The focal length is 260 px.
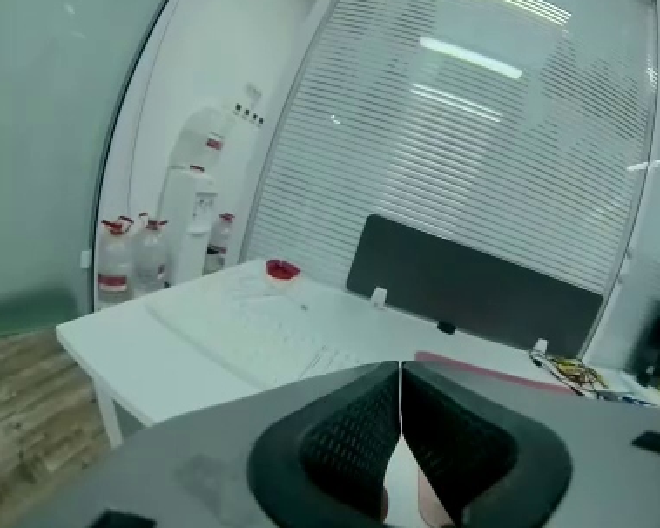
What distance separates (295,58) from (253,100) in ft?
5.385

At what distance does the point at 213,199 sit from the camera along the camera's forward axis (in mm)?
1873

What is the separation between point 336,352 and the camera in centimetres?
42.4

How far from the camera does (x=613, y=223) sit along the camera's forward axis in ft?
1.711

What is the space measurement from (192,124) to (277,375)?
190.8 cm

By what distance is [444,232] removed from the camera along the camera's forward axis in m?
0.689

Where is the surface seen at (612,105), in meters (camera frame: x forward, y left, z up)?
(0.442, -0.879, 0.502)

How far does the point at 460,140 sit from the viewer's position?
62.8cm

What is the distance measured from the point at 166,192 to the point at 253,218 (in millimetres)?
1308

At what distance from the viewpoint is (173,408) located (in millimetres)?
280

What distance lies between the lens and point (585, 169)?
52.3cm

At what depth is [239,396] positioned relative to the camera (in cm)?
33.0

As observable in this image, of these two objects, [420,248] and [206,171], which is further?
[206,171]

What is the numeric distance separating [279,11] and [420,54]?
77.12 inches

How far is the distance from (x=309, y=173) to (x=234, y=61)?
1.666 meters

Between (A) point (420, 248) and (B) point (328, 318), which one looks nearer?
(B) point (328, 318)

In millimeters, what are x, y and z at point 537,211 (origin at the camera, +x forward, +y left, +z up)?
(598, -592, 143)

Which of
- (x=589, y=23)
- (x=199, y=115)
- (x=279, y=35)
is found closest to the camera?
(x=589, y=23)

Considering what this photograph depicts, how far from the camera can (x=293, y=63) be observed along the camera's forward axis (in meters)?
0.694

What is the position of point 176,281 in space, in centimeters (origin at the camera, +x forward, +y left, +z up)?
(180.7, 107.5, -13.5)

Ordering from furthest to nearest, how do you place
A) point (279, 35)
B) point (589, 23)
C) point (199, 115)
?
point (279, 35), point (199, 115), point (589, 23)

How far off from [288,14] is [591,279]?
9.280 ft
